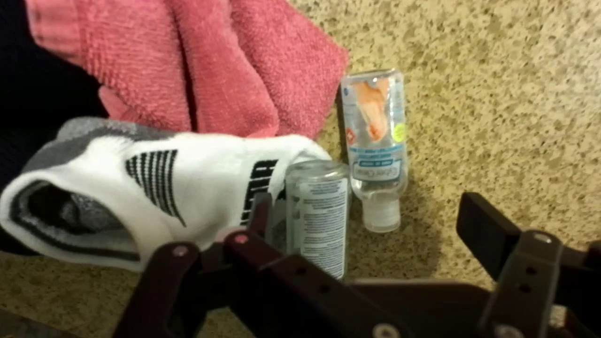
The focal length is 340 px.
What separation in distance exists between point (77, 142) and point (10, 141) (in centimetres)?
4.6

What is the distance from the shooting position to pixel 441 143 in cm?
22.8

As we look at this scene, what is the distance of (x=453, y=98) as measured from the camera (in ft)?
0.72

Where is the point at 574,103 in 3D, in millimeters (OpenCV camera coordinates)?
(176, -43, 223)

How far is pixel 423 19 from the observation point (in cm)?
20.5

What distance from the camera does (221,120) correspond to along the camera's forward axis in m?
0.18

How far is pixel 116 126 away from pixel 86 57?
30 millimetres

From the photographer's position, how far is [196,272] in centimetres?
10.3

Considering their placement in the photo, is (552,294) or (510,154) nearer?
(552,294)

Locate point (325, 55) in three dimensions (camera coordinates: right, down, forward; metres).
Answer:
(0.012, -0.063, 0.190)

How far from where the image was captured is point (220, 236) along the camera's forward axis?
0.540 ft

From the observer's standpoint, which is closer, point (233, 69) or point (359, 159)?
point (233, 69)

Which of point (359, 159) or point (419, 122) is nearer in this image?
point (359, 159)

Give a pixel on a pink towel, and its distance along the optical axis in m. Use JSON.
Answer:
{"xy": [281, 70], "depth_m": 0.182}

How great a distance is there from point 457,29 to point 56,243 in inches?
9.21

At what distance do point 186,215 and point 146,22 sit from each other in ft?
0.27

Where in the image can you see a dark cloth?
(42, 84)

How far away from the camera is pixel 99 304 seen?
257 millimetres

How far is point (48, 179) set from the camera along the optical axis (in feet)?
0.40
